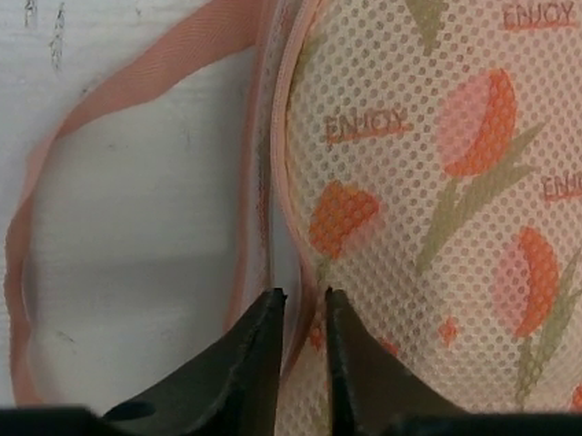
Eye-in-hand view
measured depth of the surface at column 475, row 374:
15.2 cm.
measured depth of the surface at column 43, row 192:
16.9 cm.
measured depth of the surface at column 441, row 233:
14.3 cm.
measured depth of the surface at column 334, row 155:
13.8 cm.
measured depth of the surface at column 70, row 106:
16.6 cm.
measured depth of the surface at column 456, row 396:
15.1 cm.
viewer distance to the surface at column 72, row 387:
18.6 cm.
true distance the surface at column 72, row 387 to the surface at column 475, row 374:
13.1 cm.
